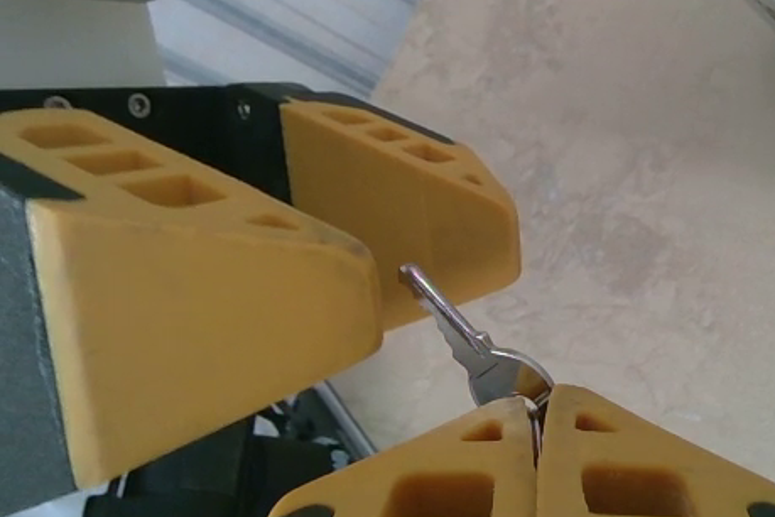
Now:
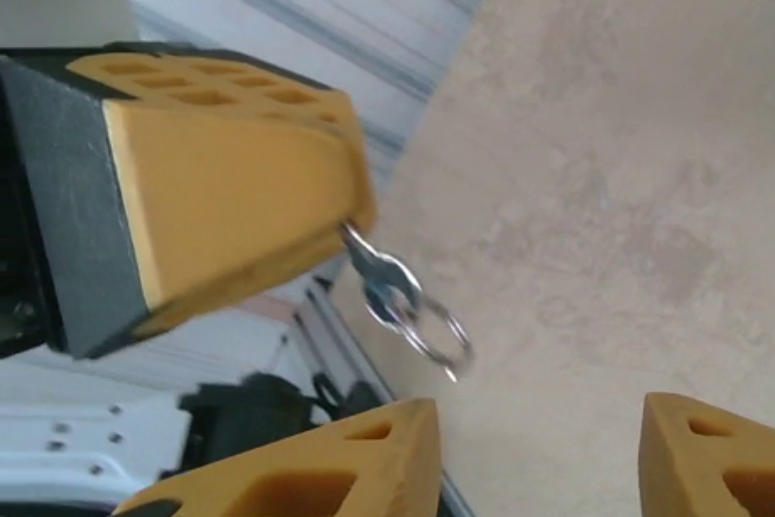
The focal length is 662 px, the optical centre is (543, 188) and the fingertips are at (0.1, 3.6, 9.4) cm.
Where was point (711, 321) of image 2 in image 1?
[663, 310]
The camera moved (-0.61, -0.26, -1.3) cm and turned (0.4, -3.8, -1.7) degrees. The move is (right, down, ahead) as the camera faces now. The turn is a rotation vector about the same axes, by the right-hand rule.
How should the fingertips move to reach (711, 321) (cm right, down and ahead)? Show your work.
Same point in image 1: (663, 310)
Lens distortion: small
Corrected for the turn = (663, 310) rotated by (-0.4, 3.8, 1.7) degrees = (705, 321)
Disparity in x = 705 - 711 = -6 px, too small to triangulate
Depth: about 34.0 cm
Right of the camera = (x - centre x) * depth / focal length = (711 - 543) * 34.0 / 662 = 8.6 cm
Down from the camera = (y - centre y) * depth / focal length = (321 - 188) * 34.0 / 662 = 6.8 cm
From the fingertips = (right, down, depth) - fingertips = (8.6, 6.8, 34.0) - (0.1, 3.6, 9.4) = (8.5, 3.2, 24.6) cm
Would closing now pinch that exact spot? no
